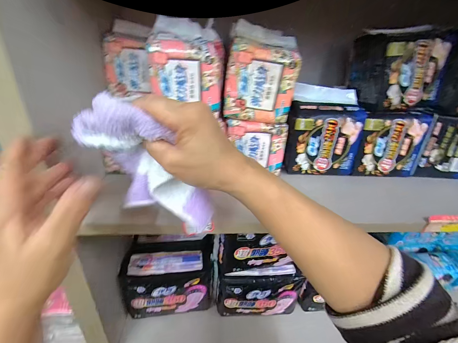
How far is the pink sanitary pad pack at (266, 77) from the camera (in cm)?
34.4
